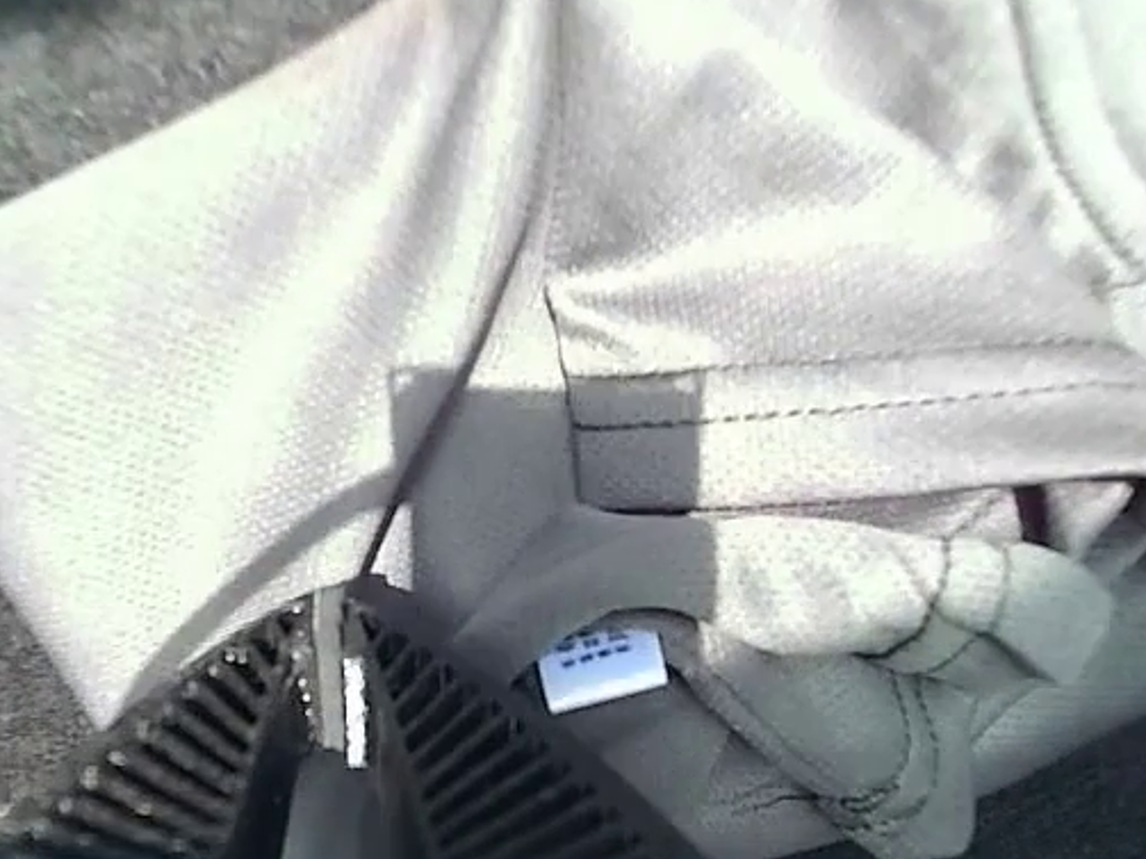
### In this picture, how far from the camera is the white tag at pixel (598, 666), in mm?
Approx. 135 millimeters.

